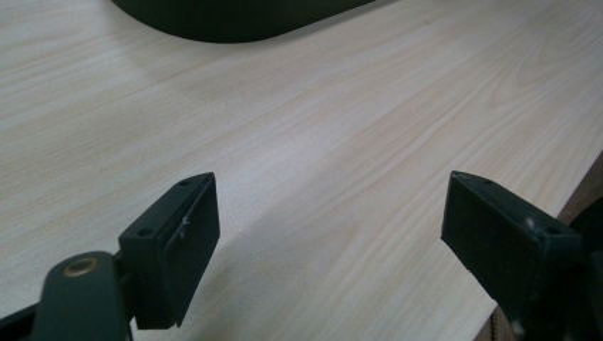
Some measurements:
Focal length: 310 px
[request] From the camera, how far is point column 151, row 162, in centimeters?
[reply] ~14.1 cm
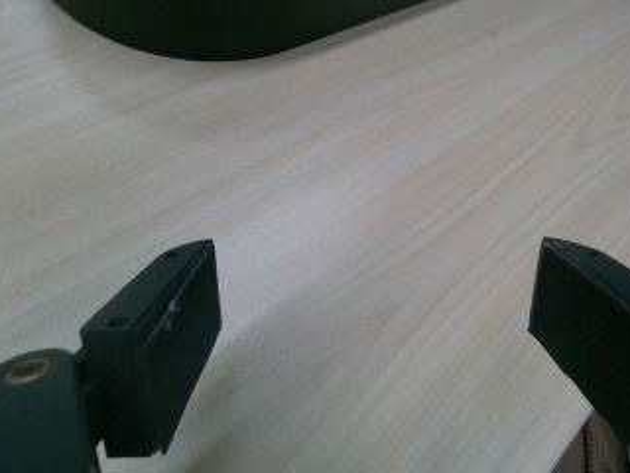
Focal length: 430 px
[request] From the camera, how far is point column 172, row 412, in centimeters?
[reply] ~7.5 cm
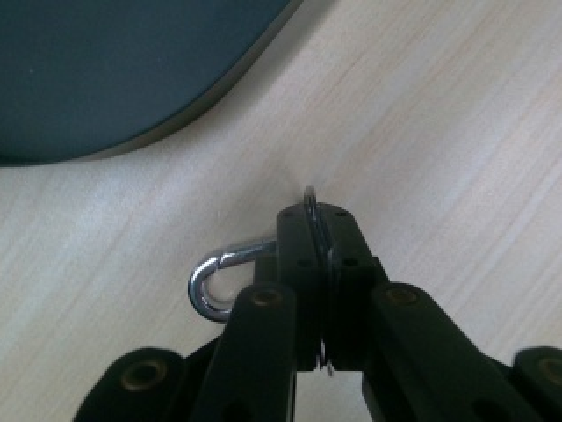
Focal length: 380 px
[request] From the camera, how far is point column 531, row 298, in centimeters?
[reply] ~14.3 cm
